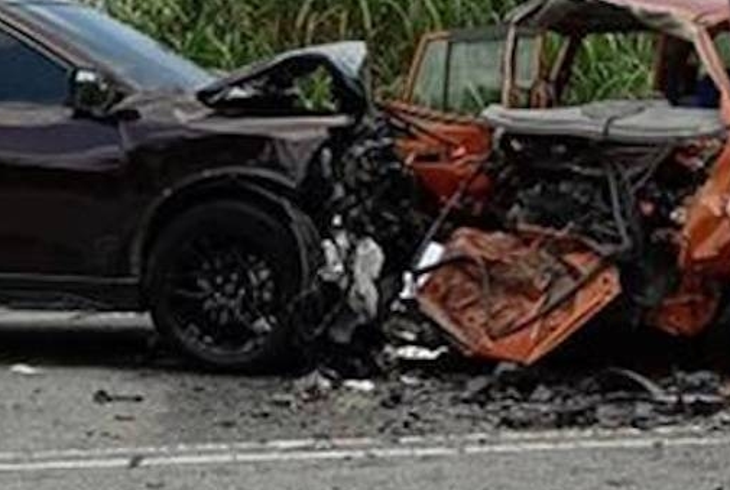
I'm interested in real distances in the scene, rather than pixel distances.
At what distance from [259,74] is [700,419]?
247 centimetres

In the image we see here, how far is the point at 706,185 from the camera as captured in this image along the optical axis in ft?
24.2

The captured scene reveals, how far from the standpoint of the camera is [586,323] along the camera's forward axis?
24.4 feet

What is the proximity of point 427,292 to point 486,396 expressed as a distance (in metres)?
0.62

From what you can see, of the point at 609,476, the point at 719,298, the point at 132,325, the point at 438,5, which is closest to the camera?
the point at 609,476

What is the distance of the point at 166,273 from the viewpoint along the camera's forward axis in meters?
7.88

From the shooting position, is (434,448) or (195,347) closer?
(434,448)

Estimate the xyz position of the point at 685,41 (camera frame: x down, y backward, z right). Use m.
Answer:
(-0.95, -8.38, 1.49)

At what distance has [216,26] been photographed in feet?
51.9

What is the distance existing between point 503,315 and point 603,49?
6.85 m

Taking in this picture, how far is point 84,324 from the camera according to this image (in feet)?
31.4

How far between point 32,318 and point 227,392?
2.62m

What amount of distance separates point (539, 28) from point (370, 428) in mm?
2928

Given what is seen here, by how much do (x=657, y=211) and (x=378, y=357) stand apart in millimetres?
1329

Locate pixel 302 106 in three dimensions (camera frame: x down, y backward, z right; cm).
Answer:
(-64, -820, -29)

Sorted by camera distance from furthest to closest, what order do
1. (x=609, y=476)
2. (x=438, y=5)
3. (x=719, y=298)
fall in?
(x=438, y=5)
(x=719, y=298)
(x=609, y=476)

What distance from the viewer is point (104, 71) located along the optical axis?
8.07 metres

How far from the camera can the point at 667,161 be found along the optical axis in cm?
757

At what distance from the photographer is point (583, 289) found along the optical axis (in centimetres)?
740

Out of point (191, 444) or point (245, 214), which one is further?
point (245, 214)

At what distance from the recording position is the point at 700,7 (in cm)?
840

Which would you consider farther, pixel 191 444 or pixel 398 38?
pixel 398 38

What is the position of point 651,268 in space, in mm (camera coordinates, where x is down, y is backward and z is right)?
(93, -7475, 1178)
